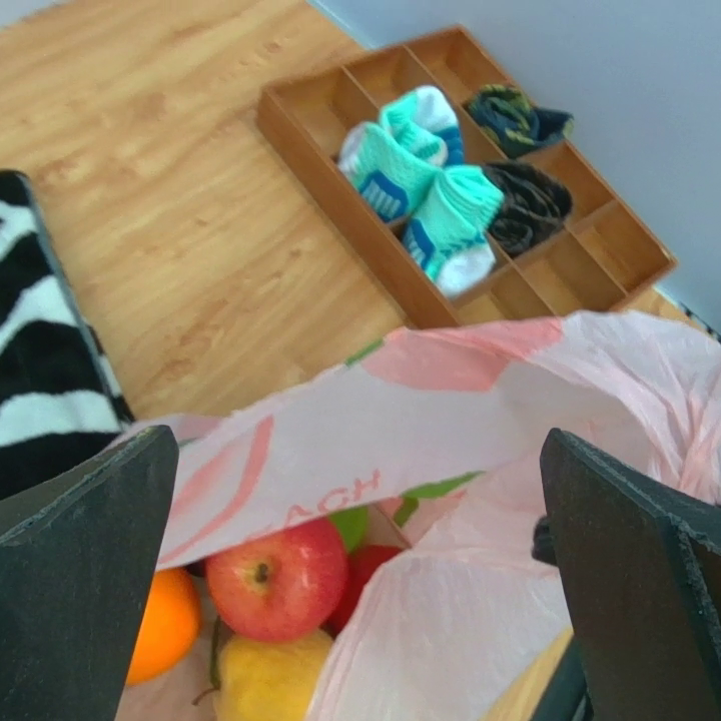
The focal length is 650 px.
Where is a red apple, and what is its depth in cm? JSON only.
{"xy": [278, 577], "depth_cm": 33.7}
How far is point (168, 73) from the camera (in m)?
0.609
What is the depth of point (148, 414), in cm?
46.9
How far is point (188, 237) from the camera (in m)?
0.542
